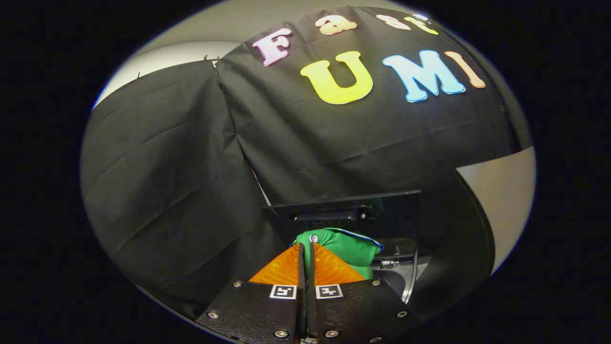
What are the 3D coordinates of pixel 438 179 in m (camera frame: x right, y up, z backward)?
(0.635, -0.033, -0.558)

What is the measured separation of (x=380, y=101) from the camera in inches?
22.28

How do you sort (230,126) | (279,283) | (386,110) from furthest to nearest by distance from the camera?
(230,126), (386,110), (279,283)

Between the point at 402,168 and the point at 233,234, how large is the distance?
0.889 m

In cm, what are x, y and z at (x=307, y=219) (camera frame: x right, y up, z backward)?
(-0.5, -10.3, -29.6)

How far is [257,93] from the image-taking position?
0.679 meters

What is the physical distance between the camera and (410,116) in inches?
21.02

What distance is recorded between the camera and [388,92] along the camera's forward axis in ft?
1.750

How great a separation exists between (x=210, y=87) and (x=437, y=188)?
4.747 ft

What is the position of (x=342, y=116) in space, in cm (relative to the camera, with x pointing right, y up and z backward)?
(15.0, 29.9, -64.5)

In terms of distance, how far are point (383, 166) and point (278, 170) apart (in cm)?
51.4

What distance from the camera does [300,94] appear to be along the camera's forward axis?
0.649 metres

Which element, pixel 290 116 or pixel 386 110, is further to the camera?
pixel 290 116

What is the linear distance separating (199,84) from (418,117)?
1228 mm

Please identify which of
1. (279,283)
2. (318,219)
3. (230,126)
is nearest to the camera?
(279,283)

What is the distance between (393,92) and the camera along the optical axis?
1.718 feet

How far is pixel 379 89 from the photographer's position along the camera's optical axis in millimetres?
545

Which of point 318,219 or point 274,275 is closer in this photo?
point 274,275

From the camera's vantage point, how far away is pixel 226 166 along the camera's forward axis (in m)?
0.687

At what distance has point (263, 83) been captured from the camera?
0.652 metres

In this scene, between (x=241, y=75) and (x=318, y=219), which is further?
(x=241, y=75)

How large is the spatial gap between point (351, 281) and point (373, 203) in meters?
0.181

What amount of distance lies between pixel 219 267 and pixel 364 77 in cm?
128.2
